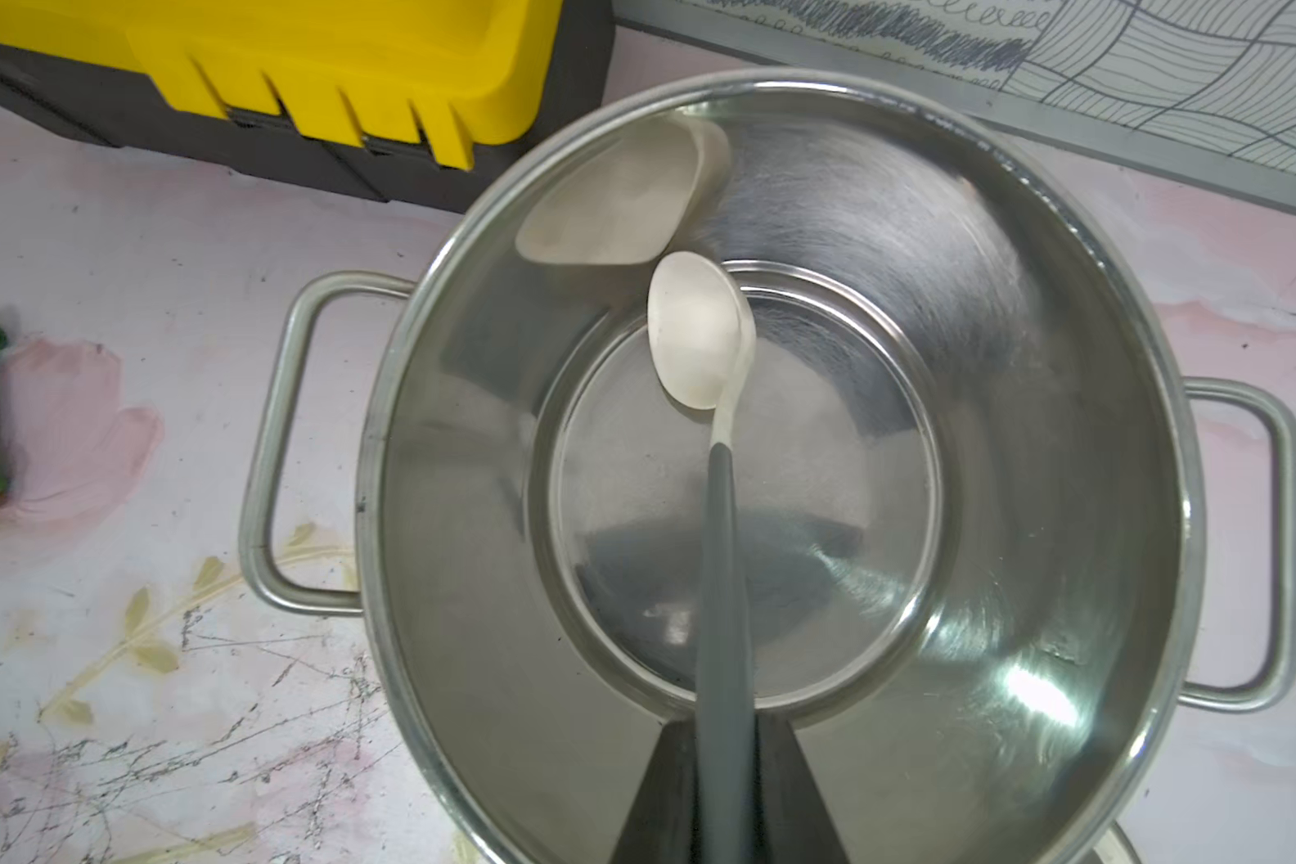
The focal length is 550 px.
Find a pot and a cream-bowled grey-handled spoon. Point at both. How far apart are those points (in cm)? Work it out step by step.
Pot: at (915, 661), depth ≈ 30.9 cm
Cream-bowled grey-handled spoon: at (697, 307), depth ≈ 27.5 cm
Difference across the image ≈ 21.6 cm
Depth difference = 30.9 − 27.5 = 3.4 cm
Total distance = √(difference across the image² + depth difference²) = √(21.6² + 3.4²) = 21.9 cm
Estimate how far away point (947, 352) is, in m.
0.30
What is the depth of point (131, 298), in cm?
34.0
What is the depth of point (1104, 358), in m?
0.20
